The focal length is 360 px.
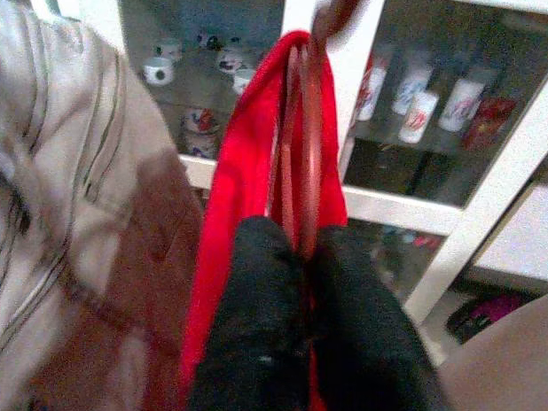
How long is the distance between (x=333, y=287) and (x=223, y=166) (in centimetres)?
8.7

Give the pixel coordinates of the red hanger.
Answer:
(312,154)

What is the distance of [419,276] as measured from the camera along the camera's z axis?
2.756 ft

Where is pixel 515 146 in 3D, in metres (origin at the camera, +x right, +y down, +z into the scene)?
(0.400, -0.098, 0.590)

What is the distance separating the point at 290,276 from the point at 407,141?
0.72m

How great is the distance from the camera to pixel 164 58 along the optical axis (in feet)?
2.38

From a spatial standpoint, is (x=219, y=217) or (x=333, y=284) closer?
(x=333, y=284)

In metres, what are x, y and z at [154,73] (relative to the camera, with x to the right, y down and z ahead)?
(-0.248, -0.274, 0.736)

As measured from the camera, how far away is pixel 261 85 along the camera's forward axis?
0.478 feet

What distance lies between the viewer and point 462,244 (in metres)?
0.74

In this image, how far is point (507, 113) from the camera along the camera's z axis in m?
0.63

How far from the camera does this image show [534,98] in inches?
21.45

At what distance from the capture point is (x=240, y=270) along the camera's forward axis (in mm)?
70

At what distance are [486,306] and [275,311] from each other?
3.654 ft

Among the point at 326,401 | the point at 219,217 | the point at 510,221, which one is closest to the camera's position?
the point at 326,401

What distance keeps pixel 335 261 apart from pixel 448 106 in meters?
0.73

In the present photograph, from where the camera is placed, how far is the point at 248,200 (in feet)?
0.46

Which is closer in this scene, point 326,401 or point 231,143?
point 326,401
